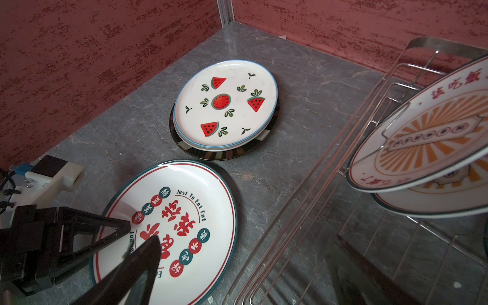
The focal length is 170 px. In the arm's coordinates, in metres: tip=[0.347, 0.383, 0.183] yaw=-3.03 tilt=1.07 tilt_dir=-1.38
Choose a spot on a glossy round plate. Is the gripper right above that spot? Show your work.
Glossy round plate: pixel (438, 135)
Going straight down, the gripper lands at: (260, 264)
Gap right in the picture ≈ 0.188 m
Gap up in the picture ≈ 0.096 m
Picture right, in the arm's axes = (cos(yaw), sin(yaw)) = (cos(-3.03), sin(-3.03)) = (-0.994, -0.111)
Picture up, in the arm's axes = (-sin(yaw), cos(yaw)) = (0.111, -0.994)
Move = gap right × picture right + gap up × picture up = 0.188 × (-0.994, -0.111) + 0.096 × (0.111, -0.994) = (-0.176, -0.116) m
New position = tip + move = (0.347, 0.383) + (-0.176, -0.116) = (0.171, 0.267) m
Distance to move = √((-0.176)² + (-0.116)²) = 0.211 m
Lined up (within 0.02 m)? 0.211 ≥ 0.02, so no
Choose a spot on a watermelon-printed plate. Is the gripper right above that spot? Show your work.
Watermelon-printed plate: pixel (226, 101)
Going straight down, the gripper lands at: (260, 264)
Gap right in the picture ≈ -0.051 m
Gap up in the picture ≈ 0.258 m
Picture right, in the arm's axes = (cos(yaw), sin(yaw)) = (cos(-3.03), sin(-3.03)) = (-0.994, -0.111)
Picture up, in the arm's axes = (-sin(yaw), cos(yaw)) = (0.111, -0.994)
Move = gap right × picture right + gap up × picture up = -0.051 × (-0.994, -0.111) + 0.258 × (0.111, -0.994) = (0.079, -0.251) m
New position = tip + move = (0.347, 0.383) + (0.079, -0.251) = (0.426, 0.132) m
Distance to move = √(0.079² + (-0.251)²) = 0.263 m
Lined up (within 0.02 m)? 0.263 ≥ 0.02, so no
